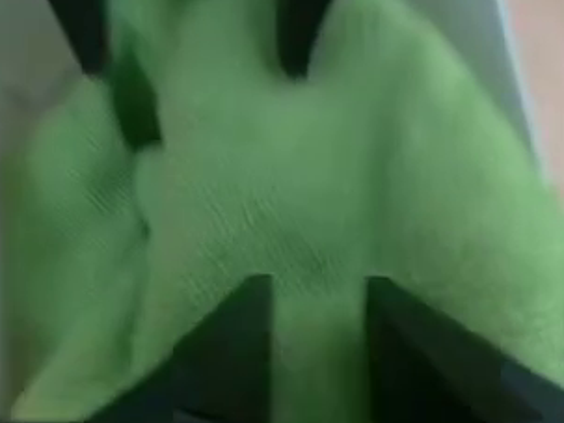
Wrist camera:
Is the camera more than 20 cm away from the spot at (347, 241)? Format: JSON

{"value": false}

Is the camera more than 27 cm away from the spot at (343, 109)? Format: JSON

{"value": false}

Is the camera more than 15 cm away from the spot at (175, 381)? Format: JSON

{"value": false}

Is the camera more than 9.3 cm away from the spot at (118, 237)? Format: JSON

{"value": true}

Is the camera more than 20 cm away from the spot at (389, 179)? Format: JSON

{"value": false}

